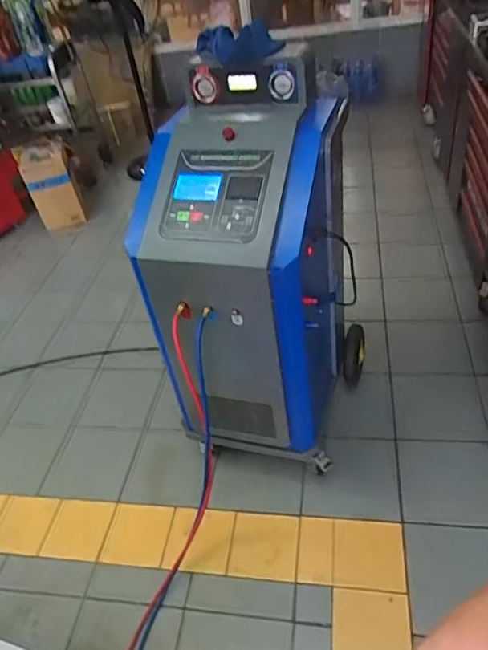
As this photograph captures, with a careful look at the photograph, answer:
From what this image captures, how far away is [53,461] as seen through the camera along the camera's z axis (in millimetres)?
1839

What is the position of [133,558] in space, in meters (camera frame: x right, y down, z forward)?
(-0.357, 0.754, 1.686)

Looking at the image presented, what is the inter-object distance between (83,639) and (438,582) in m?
0.987

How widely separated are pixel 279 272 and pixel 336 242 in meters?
0.224

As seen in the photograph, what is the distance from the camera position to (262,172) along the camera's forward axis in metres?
1.205

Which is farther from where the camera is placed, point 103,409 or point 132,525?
point 103,409

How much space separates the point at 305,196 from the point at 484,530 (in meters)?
1.044

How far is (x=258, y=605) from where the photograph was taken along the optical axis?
142.3 centimetres

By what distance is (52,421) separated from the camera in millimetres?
2113

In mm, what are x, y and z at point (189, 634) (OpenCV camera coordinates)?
(-146, 835, 1406)

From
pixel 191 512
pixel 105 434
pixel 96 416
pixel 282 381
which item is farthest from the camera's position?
pixel 96 416

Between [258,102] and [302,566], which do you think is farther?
[302,566]

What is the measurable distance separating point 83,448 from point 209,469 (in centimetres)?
49.7

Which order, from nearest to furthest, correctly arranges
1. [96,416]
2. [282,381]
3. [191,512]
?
[282,381] < [191,512] < [96,416]

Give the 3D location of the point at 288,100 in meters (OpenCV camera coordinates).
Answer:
(0.107, -0.539, 1.252)

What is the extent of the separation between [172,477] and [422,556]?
83.1 cm

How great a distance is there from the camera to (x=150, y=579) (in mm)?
1515

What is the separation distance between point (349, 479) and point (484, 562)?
0.464m

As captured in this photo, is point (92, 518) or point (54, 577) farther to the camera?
point (92, 518)

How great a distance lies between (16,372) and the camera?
2203 millimetres

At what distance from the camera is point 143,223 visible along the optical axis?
121.5cm

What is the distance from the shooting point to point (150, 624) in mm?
1413

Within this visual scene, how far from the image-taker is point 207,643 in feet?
4.599
